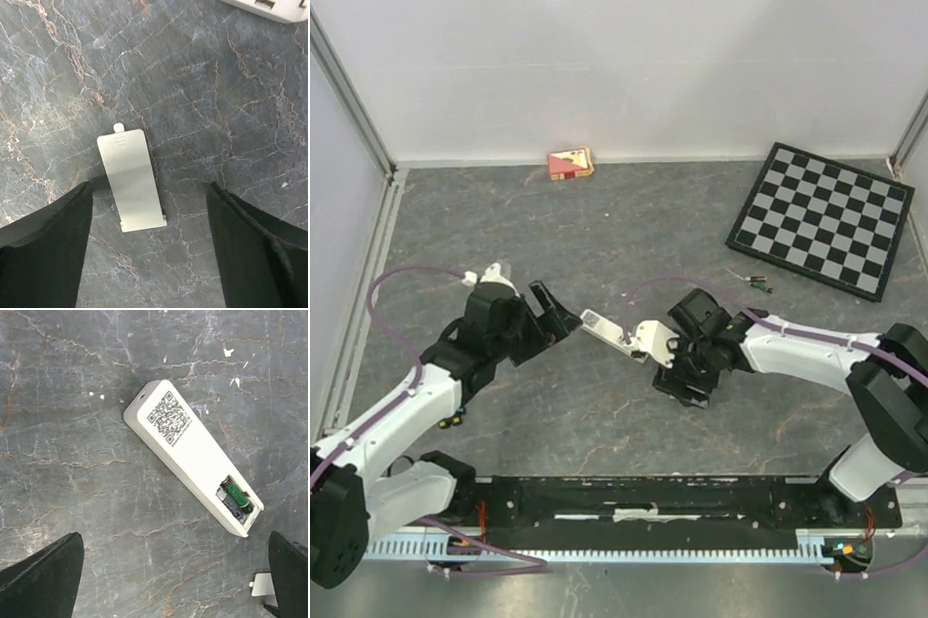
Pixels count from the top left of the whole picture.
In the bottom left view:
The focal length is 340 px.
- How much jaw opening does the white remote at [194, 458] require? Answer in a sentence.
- Side to side, the width of the white remote at [194, 458] is about 39 millimetres.
